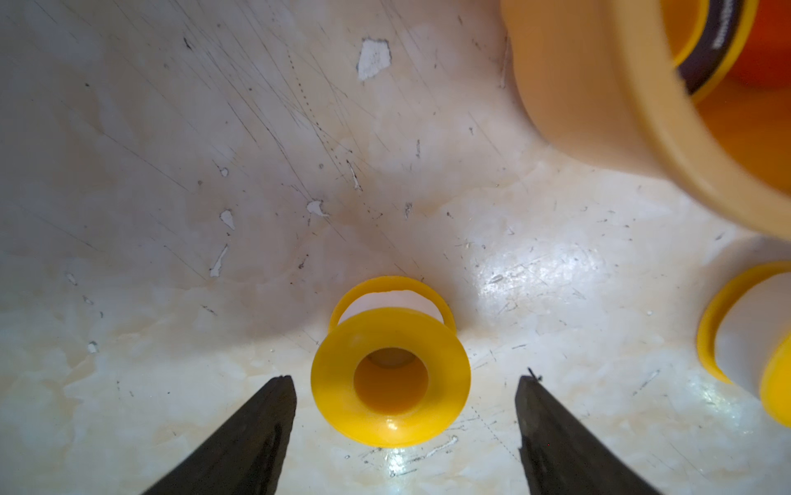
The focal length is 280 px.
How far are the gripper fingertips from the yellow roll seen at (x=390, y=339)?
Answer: Something like 1.9 centimetres.
